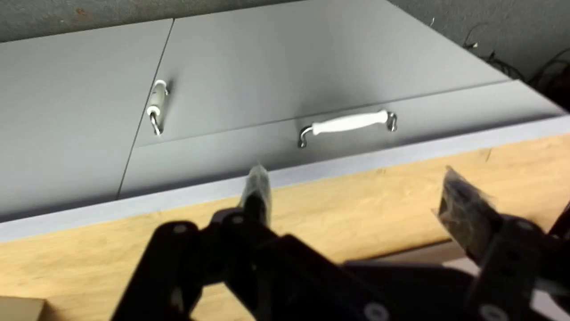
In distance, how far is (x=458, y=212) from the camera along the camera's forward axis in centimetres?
14.3

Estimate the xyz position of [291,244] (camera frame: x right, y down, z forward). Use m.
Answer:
(0.001, 0.024, 0.095)

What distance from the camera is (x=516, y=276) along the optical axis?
83mm

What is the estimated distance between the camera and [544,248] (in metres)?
0.110

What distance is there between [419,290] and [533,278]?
1.12 inches

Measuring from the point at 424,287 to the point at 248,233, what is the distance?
54 mm

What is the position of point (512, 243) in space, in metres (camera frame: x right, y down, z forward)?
(0.068, 0.025, 0.098)

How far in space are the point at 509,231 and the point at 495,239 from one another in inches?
0.57

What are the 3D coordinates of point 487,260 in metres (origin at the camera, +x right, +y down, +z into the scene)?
(0.055, 0.027, 0.089)

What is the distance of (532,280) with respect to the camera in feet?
0.272

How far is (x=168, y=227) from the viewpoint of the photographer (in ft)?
0.354

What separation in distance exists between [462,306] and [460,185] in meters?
0.086

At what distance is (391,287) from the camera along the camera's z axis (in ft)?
0.286

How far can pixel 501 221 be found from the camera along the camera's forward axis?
0.402ft

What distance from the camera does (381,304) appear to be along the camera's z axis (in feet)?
0.233

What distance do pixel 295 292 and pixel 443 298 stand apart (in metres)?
0.038

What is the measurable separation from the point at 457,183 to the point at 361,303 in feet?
0.333

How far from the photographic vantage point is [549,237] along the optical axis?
0.116 metres
